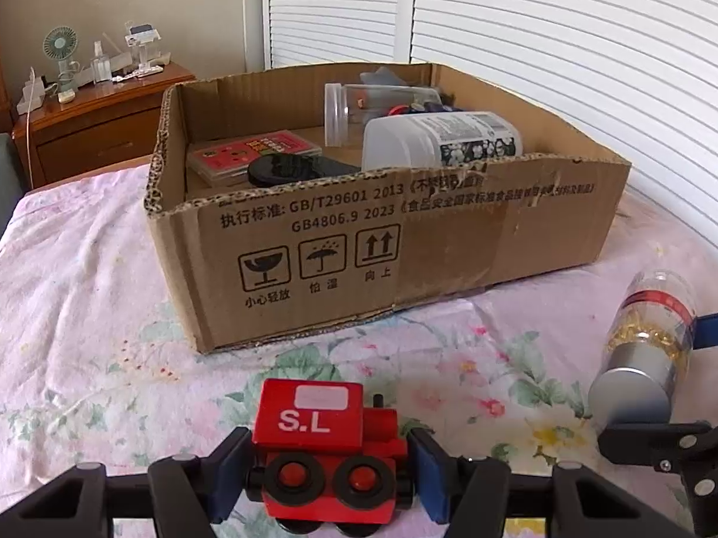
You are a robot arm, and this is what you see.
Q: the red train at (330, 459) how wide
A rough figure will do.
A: 5 cm
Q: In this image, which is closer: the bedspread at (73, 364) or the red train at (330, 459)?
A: the red train
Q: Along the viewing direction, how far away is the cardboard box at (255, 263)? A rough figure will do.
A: 17 cm
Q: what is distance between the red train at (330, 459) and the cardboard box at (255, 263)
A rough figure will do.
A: 8 cm
